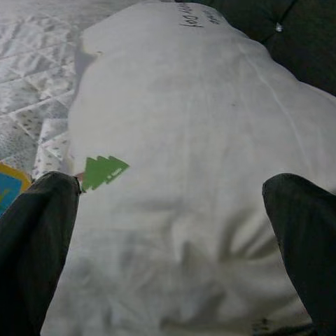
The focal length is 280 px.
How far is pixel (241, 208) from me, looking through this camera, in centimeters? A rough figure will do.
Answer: 21 cm
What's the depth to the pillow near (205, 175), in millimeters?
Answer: 223 mm
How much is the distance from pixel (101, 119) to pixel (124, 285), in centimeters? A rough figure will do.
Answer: 16 cm
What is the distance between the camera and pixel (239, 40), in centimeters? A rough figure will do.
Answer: 37 cm
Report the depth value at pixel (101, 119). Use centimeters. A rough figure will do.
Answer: 29 cm
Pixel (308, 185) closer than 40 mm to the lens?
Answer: no
